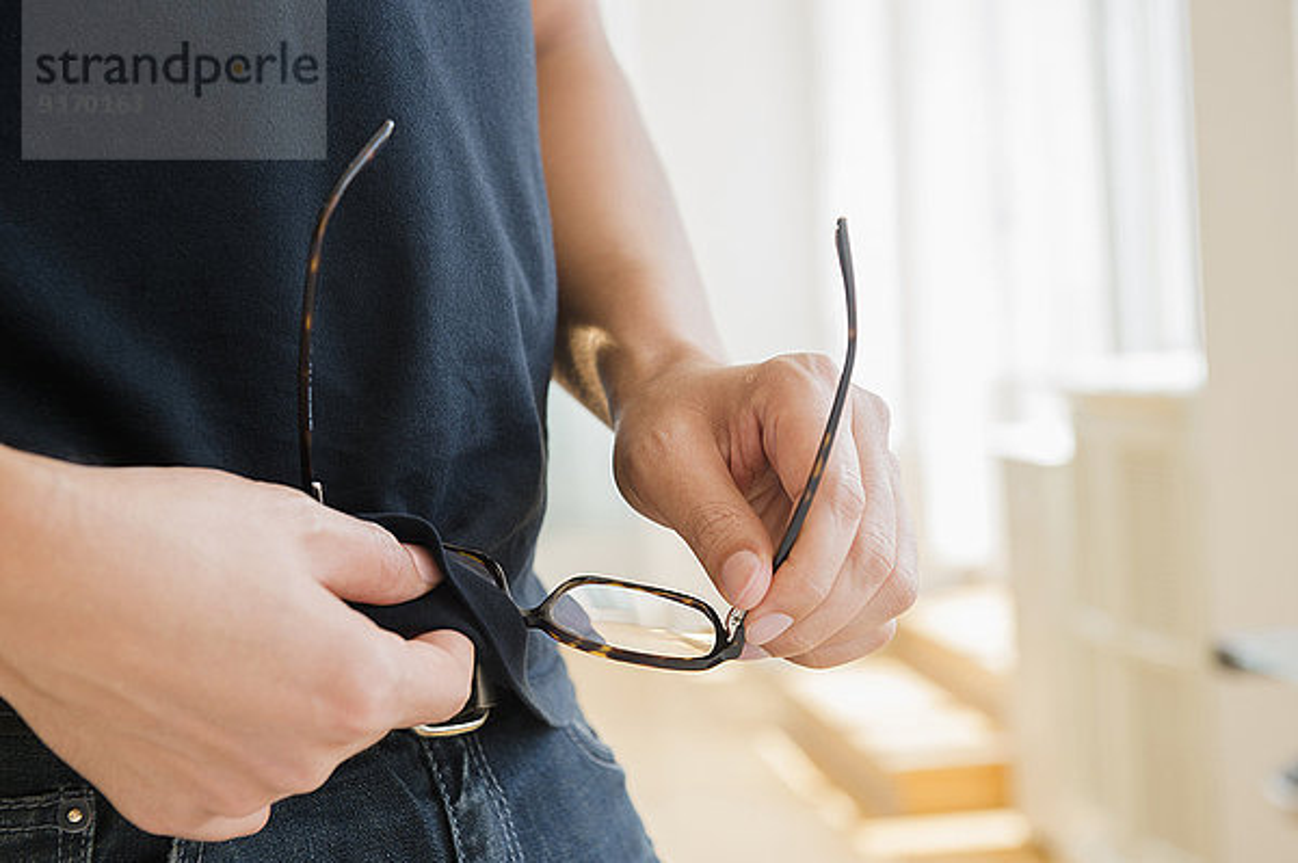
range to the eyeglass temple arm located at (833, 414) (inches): 23.6
